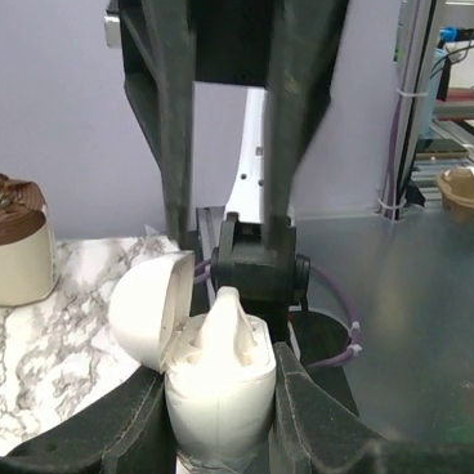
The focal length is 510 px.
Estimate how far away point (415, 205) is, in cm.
80.1
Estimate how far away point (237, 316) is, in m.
0.125
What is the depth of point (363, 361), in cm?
52.8
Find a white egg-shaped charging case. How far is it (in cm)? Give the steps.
Position in the image: (215, 357)
Opposite edges: (150, 261), (257, 446)
Size in the image = sqrt((257 - 150)**2 + (446 - 261)**2) = 214 px
Actual size ~ 5.0 cm
Depth = focal length * actual size / size in the image = 510 * 5.0 / 214 = 11.9 cm
